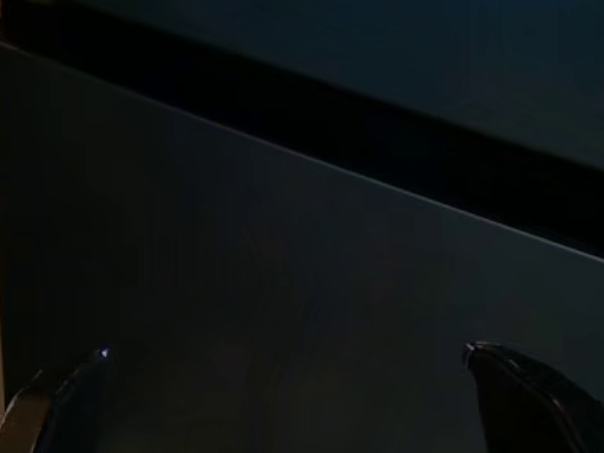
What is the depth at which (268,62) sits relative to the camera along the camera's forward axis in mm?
347

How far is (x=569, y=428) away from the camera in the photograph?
0.083m

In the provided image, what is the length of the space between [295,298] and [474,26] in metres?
0.183

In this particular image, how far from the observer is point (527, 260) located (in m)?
0.309

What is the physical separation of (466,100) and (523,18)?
1.55 inches

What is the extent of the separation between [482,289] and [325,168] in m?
0.102

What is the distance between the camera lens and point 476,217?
31.5 centimetres

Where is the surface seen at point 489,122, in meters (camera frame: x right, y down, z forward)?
(0.081, -0.046, 0.292)

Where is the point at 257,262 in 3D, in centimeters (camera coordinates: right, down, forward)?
(-2.8, 2.2, 39.6)

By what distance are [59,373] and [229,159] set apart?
30.2cm

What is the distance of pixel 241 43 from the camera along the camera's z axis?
35.1 cm

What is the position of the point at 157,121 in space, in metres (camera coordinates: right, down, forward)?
(-0.093, -0.068, 0.405)

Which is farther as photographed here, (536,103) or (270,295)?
(270,295)

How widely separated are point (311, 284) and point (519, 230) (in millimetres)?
123

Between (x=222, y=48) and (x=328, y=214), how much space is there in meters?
0.111

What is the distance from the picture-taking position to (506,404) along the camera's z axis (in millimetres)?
98

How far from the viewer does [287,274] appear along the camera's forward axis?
386 mm

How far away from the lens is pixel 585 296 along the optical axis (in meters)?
0.301

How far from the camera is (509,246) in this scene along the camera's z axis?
31.1 cm
